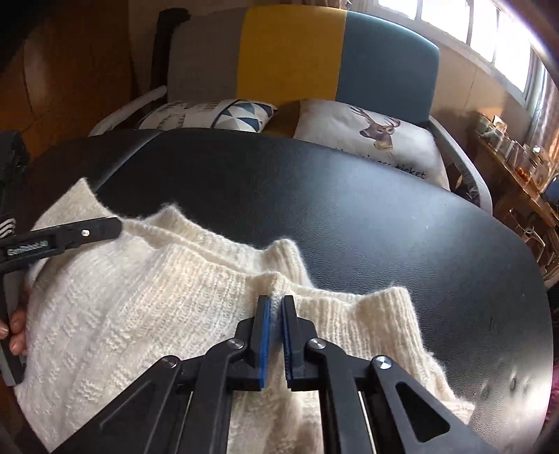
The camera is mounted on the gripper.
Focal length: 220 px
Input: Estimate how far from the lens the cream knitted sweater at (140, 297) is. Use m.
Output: 0.113 m
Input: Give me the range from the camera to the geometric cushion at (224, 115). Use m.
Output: 0.566 m
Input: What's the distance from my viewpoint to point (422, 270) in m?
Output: 0.187 m
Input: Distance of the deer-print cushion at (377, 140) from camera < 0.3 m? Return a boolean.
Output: false
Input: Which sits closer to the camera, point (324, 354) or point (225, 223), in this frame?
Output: point (324, 354)
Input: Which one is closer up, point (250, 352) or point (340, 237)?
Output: point (250, 352)
